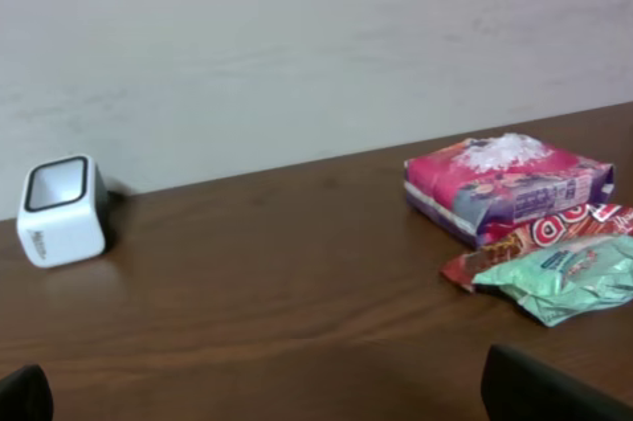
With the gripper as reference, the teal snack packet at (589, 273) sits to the right.
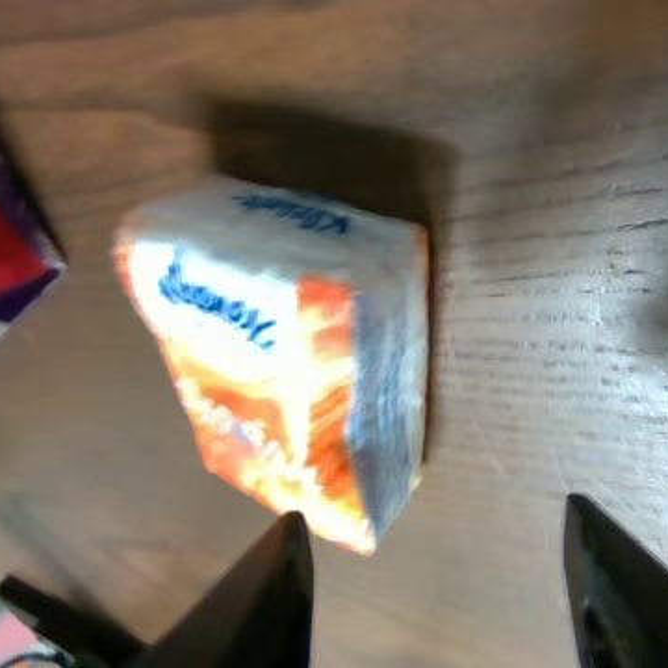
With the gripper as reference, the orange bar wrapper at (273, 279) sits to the left.
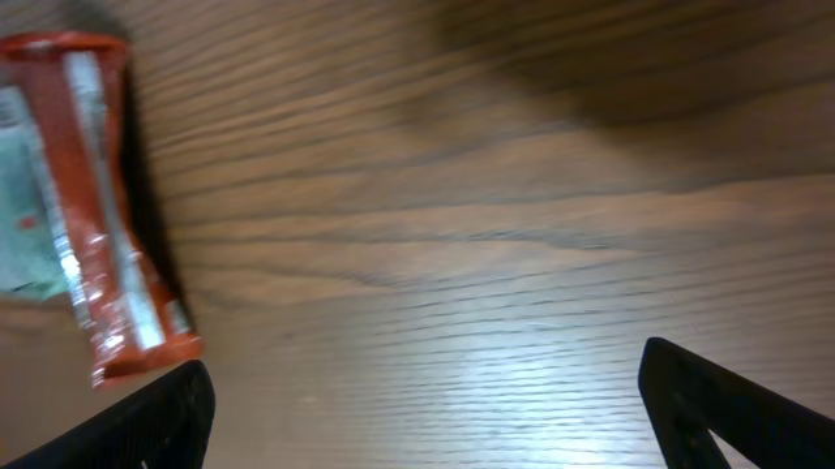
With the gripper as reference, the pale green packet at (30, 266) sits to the left.
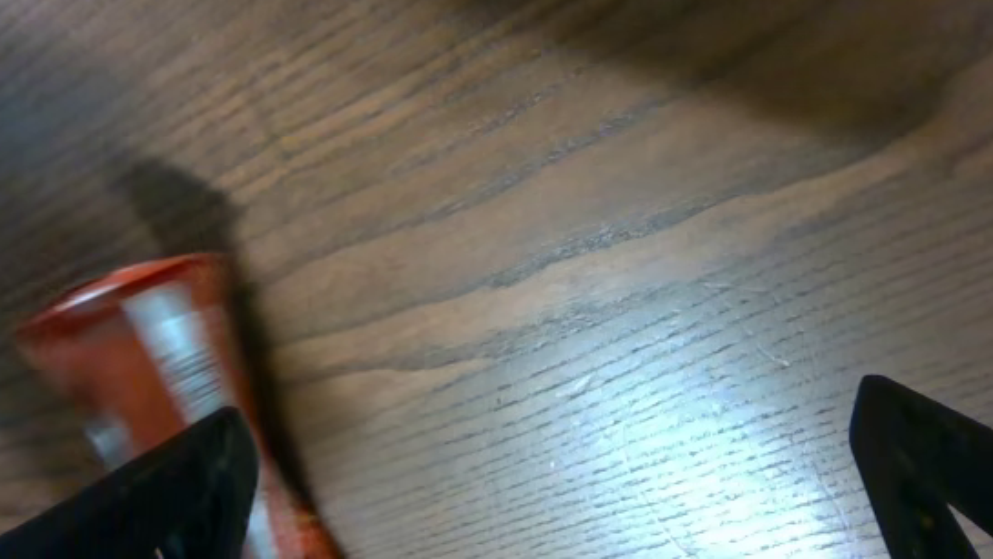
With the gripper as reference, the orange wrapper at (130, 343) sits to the left.
